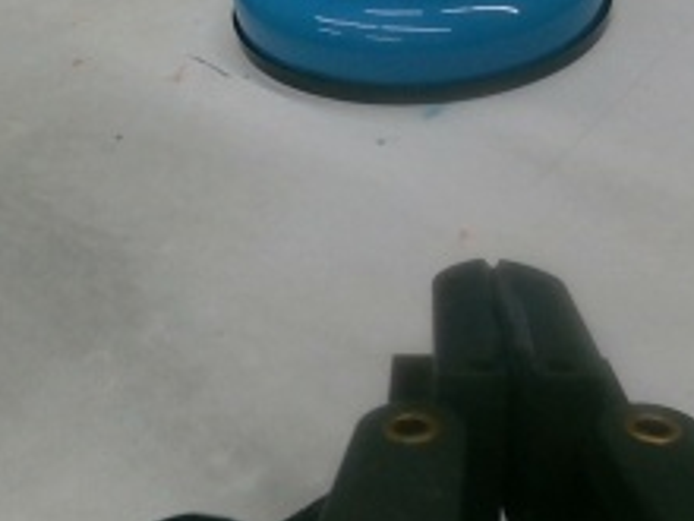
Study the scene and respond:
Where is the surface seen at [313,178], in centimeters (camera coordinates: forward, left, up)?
(20.3, 0.9, 2.3)

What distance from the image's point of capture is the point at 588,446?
7.0cm

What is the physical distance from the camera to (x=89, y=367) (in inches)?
6.39

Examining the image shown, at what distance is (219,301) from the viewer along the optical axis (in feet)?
0.564

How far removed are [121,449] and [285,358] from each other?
0.038 meters

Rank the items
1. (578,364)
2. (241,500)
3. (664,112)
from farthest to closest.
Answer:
(664,112) > (241,500) > (578,364)

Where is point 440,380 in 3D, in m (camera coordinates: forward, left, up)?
(0.079, -0.011, -0.014)

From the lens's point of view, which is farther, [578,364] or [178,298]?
[178,298]

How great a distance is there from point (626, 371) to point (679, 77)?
4.88 inches

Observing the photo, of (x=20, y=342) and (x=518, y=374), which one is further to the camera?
(x=20, y=342)

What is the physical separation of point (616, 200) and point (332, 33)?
10.4 centimetres

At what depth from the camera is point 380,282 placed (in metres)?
0.168

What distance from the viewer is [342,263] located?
0.175m

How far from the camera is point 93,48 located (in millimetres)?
280

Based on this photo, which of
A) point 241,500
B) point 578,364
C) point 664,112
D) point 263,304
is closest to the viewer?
point 578,364

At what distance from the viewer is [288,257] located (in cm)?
18.0

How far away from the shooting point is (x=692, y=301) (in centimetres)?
14.9

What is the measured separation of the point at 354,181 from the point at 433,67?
4.9cm

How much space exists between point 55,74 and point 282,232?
0.441 feet

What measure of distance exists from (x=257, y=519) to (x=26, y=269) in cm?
10.2

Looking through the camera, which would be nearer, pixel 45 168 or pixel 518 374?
pixel 518 374

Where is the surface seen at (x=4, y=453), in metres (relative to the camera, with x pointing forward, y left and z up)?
(0.149, 0.070, -0.040)

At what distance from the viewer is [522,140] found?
20.2 centimetres
